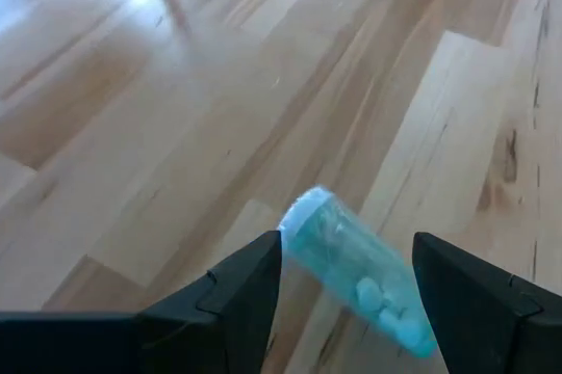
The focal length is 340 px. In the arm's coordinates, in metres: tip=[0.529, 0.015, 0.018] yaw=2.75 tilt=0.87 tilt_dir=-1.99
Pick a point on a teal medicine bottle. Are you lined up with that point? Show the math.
Teal medicine bottle: pixel (354, 272)
Going straight down, the gripper lands at: (351, 255)
Offset right in the image ≈ 0.001 m
Offset up in the image ≈ -0.005 m
Image right, in the arm's axes = (cos(yaw), sin(yaw)) = (cos(2.75), sin(2.75)) = (-0.924, 0.382)
Image up, in the arm's axes = (-sin(yaw), cos(yaw)) = (-0.382, -0.924)
Move = offset right × image right + offset up × image up = 0.001 × (-0.924, 0.382) + (-0.005) × (-0.382, -0.924) = (0.001, 0.005) m
New position = tip + move = (0.529, 0.015) + (0.001, 0.005) = (0.530, 0.020) m
Distance to move = √(0.001² + 0.005²) = 0.005 m
Lined up (within 0.02 m)? 0.005 < 0.02, so yes
